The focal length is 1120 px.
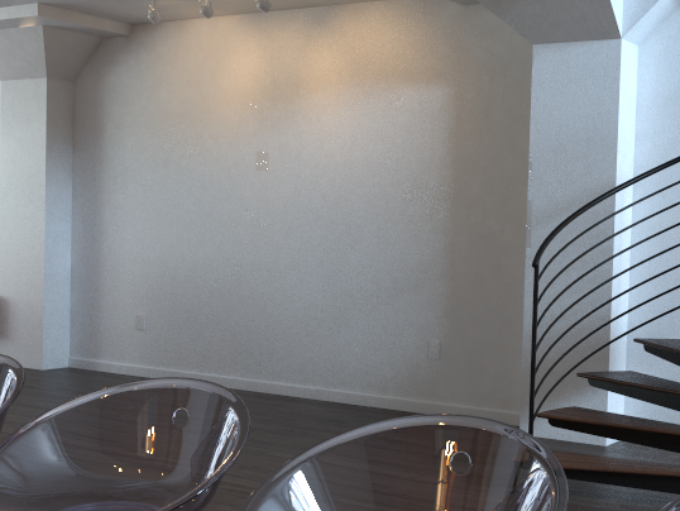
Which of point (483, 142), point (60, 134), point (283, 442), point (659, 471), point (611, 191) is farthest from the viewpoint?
point (60, 134)

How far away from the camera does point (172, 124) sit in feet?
30.9

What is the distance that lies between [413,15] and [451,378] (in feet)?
8.59

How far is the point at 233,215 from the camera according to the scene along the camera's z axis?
9.06 meters

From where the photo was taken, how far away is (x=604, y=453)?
673 centimetres

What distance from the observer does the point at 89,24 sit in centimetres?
930

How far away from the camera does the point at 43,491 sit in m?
2.19

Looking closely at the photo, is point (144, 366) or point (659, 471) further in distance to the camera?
point (144, 366)

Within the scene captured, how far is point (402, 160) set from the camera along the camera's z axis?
26.7 ft

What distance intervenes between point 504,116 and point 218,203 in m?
2.64

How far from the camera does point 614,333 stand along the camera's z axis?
7.01m

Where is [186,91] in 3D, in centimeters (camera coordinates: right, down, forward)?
(-126, -135, 934)

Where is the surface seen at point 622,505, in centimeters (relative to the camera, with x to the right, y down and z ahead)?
(139, 123, 545)

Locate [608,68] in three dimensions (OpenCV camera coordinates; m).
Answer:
(1.67, -1.16, 6.94)

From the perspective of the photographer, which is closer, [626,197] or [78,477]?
[78,477]

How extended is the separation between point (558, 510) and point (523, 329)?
5.73 m

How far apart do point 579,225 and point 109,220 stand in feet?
14.8

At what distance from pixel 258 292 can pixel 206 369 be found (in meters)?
0.85

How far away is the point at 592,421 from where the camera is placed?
5725mm

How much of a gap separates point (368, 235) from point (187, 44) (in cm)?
238

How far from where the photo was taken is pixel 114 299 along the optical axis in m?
9.84

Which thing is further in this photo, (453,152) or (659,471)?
(453,152)

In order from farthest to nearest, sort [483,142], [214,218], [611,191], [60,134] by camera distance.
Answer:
[60,134]
[214,218]
[483,142]
[611,191]
